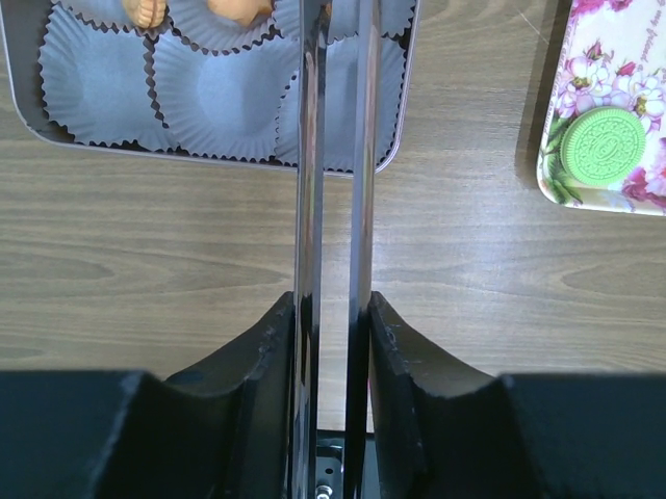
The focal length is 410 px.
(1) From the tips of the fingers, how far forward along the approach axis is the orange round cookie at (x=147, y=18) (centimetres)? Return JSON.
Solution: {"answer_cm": 13.5}
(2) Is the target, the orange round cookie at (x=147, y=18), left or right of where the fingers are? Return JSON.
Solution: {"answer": "left"}
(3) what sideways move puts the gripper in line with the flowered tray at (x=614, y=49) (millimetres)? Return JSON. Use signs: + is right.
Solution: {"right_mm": 156}
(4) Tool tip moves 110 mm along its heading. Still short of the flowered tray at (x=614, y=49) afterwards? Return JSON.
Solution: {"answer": true}
